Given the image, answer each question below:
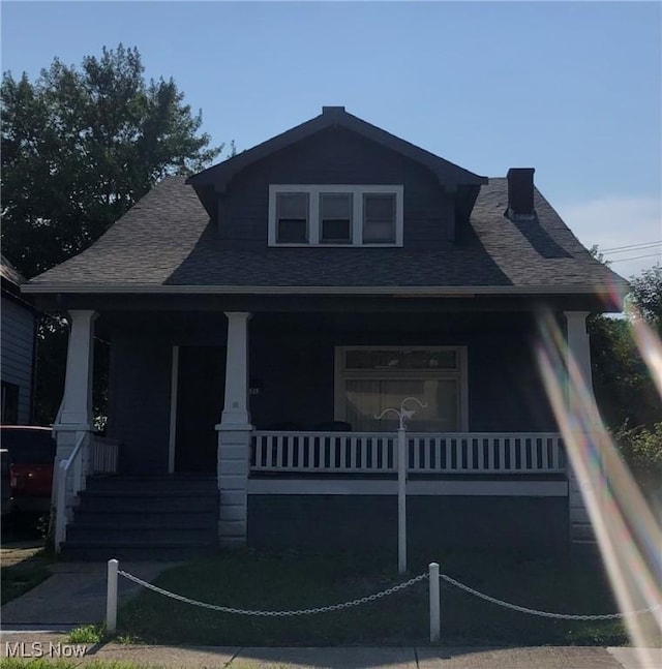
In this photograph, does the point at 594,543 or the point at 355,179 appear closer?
the point at 594,543

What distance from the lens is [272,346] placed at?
1431 cm

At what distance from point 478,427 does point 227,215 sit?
5.29 meters

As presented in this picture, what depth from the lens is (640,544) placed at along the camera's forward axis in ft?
35.2

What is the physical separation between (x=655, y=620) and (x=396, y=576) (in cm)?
280

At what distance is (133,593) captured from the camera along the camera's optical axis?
29.5 feet

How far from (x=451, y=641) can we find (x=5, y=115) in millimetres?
27878

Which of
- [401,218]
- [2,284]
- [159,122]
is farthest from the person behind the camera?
[159,122]

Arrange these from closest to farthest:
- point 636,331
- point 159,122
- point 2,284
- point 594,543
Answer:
point 594,543, point 2,284, point 636,331, point 159,122

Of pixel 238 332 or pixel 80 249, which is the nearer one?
pixel 238 332

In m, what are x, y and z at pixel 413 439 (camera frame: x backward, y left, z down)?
(-12.32, -1.17, 1.50)

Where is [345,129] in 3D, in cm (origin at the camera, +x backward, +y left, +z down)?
(-1412, -24, -334)

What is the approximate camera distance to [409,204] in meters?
13.9

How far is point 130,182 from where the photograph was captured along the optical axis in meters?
29.1

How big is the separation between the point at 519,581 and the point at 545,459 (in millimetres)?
2734

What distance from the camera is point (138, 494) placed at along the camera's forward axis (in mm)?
11578

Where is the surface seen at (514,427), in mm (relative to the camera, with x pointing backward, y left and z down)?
(-13953, -2960, 1501)

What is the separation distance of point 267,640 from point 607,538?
5490mm

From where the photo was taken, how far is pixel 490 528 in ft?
38.2

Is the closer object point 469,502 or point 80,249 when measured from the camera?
point 469,502

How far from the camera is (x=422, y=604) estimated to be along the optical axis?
27.7 ft

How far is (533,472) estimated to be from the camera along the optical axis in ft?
38.6

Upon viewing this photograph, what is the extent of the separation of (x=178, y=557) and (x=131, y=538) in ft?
2.22
